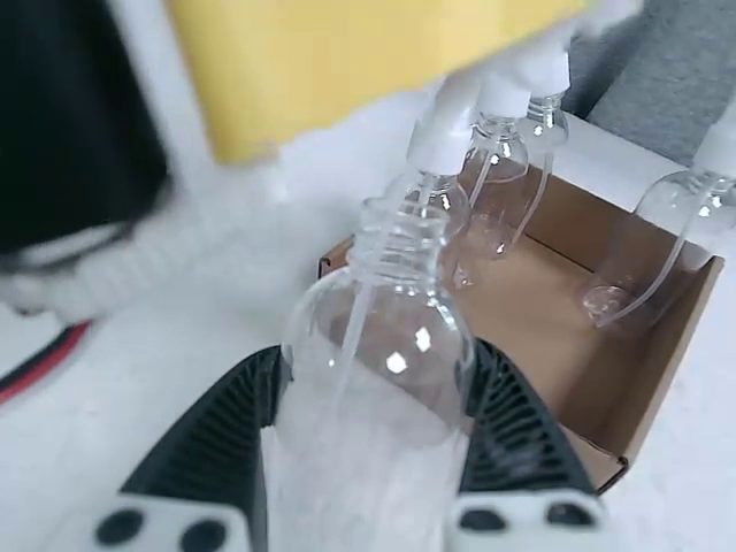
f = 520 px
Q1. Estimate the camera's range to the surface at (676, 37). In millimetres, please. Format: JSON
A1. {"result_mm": 409}

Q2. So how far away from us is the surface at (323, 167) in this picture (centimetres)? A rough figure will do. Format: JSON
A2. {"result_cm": 40}

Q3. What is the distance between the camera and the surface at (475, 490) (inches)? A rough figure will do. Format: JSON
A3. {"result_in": 3}

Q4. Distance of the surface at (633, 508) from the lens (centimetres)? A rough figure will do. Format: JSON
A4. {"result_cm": 25}

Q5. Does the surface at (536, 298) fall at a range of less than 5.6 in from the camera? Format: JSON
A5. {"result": false}

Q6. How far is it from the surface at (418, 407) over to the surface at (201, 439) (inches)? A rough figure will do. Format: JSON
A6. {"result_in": 2}

